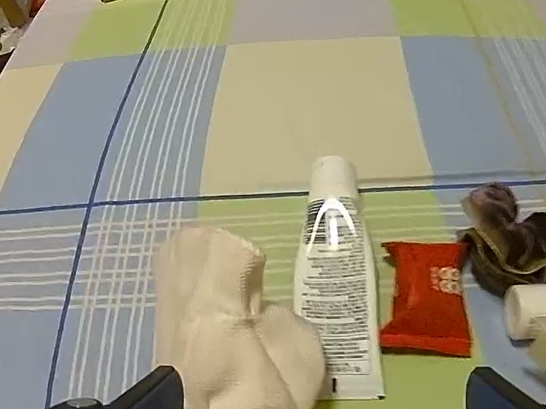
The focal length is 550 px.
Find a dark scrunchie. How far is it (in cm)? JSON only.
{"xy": [511, 241], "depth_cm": 26.1}
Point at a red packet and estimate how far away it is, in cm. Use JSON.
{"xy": [426, 308], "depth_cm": 26.4}
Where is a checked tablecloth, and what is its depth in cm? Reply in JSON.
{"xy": [312, 97], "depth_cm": 39.1}
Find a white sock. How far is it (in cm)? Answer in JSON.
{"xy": [238, 334], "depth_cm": 21.1}
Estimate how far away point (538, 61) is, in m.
0.429
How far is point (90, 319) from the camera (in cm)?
27.8
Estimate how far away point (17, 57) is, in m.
0.437
